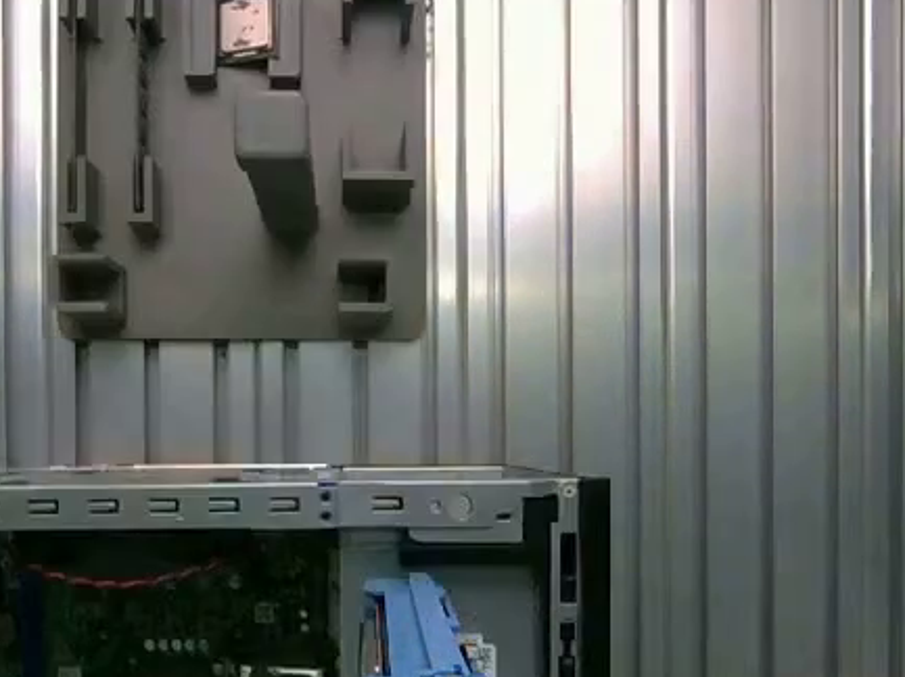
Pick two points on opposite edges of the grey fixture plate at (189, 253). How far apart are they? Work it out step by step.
Physical span ≈ 20.6 cm
Edge pixels: (57, 142), (425, 142)
Span in the image = 425 − 57 = 368 px
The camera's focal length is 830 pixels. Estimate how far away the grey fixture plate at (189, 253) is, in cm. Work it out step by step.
Depth = focal length × physical span / span in the image = 830 × 20.6 / 368 = 46.5 cm
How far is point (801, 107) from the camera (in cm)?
48.6
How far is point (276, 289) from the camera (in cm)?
47.0
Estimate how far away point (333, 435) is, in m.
0.479
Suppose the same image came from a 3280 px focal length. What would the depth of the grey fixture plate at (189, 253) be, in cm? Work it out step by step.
Depth = focal length × physical span / span in the image = 3280 × 20.6 / 368 = 183.6 cm
